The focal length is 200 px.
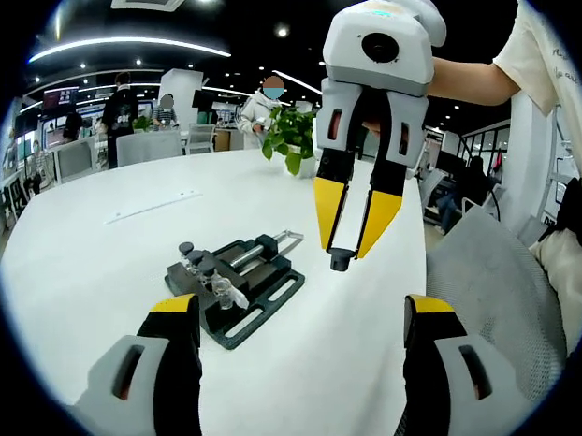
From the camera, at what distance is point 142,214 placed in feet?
1.219

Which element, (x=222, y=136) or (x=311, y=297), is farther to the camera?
(x=222, y=136)

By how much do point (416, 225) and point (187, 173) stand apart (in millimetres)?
833

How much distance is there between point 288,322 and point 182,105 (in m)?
5.379

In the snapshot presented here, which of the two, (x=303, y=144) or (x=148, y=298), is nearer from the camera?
(x=148, y=298)

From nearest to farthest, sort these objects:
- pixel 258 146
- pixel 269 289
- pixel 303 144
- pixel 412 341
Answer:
pixel 412 341, pixel 269 289, pixel 303 144, pixel 258 146

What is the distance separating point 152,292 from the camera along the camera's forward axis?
0.666ft

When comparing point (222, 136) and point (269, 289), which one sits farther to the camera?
point (222, 136)

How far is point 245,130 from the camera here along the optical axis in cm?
148.4

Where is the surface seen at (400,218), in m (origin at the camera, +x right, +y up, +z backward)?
(0.343, -0.003, -0.557)

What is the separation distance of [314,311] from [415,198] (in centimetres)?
86.4

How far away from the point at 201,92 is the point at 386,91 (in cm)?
379.6

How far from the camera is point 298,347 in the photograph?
0.587 ft

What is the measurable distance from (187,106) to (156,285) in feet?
17.274

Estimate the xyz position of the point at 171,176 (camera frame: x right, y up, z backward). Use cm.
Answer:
(-44.6, 15.1, -62.9)

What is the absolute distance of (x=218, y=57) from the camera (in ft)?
10.729

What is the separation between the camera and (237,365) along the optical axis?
0.149m

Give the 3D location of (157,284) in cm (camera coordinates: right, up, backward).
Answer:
(-18.5, -9.3, -21.7)

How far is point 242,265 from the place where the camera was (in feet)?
0.808

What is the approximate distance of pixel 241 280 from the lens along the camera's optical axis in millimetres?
206

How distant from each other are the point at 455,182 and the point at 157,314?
9.751 ft

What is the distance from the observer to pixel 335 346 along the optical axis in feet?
0.597

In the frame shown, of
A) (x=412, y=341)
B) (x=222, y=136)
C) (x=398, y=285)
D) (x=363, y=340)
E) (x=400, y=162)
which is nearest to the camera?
(x=412, y=341)
